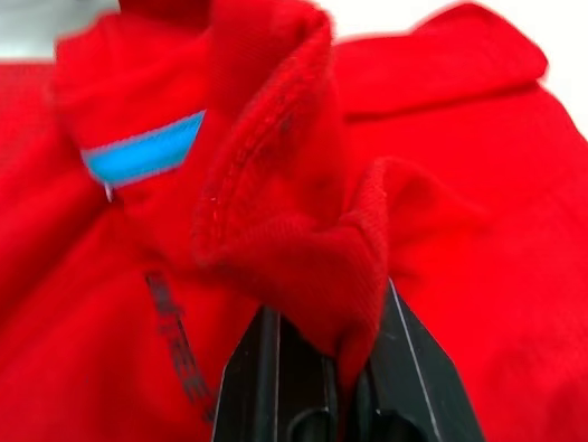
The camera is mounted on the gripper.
Judging from the image, how far is the point at x=490, y=238 from the point at x=470, y=131? Report lengths in cm. Number only.
5.1

Quick one: depth of the light blue label at x=143, y=147? Report lengths in cm. Number only.
14.6

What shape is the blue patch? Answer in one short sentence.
It is a slanted strip with four sides.

Say which is nearer to the lens: the point at x=382, y=124 or the point at x=490, y=238.
point at x=490, y=238

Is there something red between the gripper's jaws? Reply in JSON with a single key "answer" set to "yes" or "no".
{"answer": "yes"}

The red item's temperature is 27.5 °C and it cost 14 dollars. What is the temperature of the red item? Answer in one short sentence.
The red item's temperature is 27.5 °C.

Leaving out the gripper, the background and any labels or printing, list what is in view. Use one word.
Cloth

Distance, the light blue label at x=143, y=147 to the point at x=335, y=398? Report lengths in cm. Number only.
11.5

